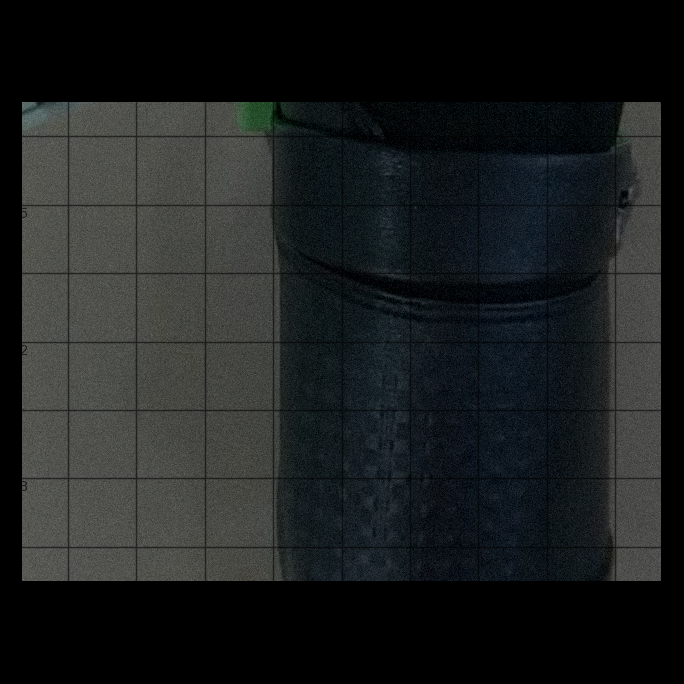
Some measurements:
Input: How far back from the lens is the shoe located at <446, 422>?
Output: 0.108 m
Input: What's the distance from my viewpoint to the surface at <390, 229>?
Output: 0.103 m
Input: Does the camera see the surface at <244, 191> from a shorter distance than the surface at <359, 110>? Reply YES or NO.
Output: NO
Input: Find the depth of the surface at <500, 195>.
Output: 0.099 m
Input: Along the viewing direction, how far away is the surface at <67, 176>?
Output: 0.289 m
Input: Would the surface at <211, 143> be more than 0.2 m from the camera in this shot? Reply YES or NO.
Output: YES
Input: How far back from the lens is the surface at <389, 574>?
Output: 0.113 m
